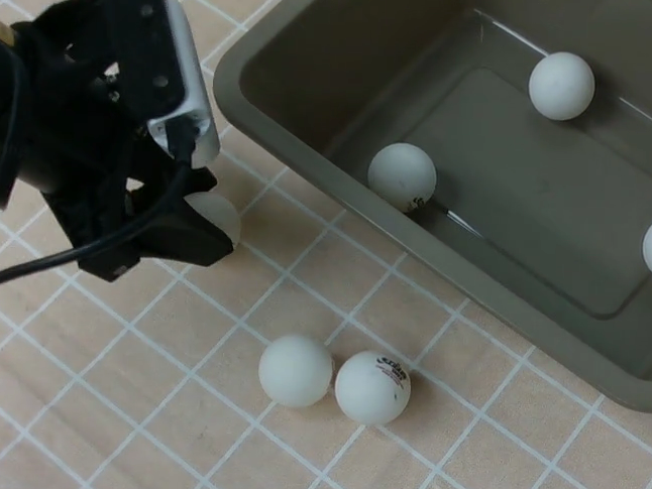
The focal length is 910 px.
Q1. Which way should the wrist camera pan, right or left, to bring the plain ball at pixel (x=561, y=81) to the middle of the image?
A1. right

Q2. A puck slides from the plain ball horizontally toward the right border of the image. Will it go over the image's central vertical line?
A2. no

